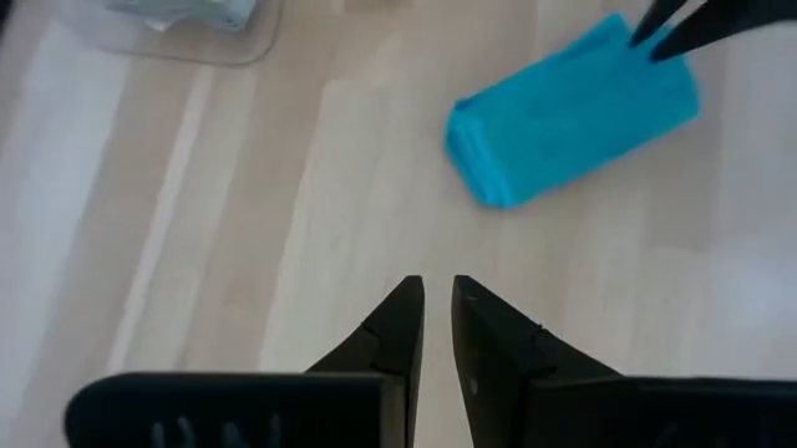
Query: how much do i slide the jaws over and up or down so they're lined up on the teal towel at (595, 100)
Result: Right by 11.8 centimeters; up by 4.5 centimeters.
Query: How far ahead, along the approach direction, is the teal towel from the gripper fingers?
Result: 18.3 centimeters.
